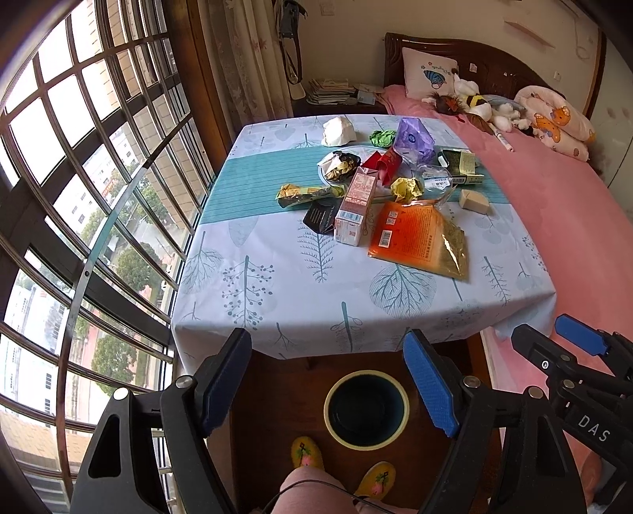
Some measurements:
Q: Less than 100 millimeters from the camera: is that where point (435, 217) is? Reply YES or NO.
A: NO
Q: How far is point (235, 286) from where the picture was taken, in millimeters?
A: 351 millimeters
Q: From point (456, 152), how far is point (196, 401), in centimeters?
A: 57.9 centimeters
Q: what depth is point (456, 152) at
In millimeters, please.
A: 433 millimeters
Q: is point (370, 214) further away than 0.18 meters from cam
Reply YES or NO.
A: YES
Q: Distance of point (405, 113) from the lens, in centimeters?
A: 104.1 centimeters
